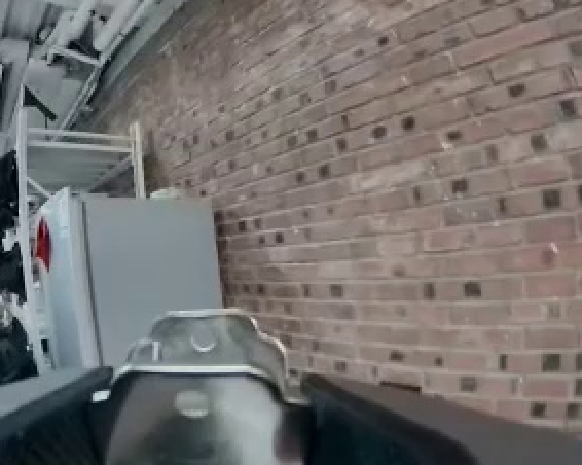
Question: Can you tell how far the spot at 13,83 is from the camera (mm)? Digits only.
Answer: 1367

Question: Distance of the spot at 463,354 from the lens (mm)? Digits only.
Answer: 730

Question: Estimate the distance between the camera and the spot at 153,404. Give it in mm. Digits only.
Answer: 75

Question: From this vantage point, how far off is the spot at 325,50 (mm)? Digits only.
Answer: 881

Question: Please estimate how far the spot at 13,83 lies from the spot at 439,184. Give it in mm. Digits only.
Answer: 2351

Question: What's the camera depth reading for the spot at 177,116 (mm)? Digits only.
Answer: 1305

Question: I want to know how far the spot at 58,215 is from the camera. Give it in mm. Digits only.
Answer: 710

